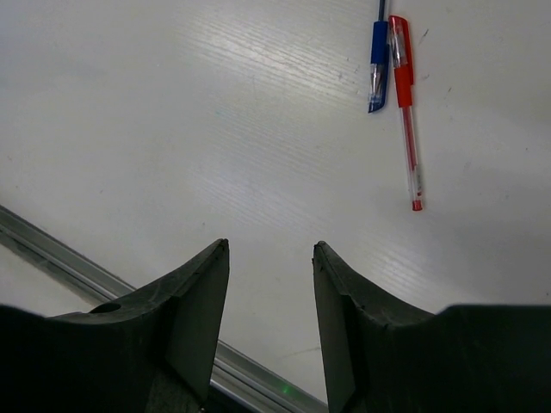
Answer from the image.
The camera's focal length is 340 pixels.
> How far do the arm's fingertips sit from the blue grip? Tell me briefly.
Looks like 19.3 centimetres.
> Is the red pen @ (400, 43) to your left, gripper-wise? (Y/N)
N
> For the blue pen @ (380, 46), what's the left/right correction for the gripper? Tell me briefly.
Probably 7.6 centimetres right.
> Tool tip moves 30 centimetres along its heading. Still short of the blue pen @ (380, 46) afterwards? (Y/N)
N
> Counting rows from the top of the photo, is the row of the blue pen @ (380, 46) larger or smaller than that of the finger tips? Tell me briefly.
The row number is smaller for the blue pen @ (380, 46).
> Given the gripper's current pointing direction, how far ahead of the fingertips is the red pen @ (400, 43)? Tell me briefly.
Around 16.6 centimetres forward.
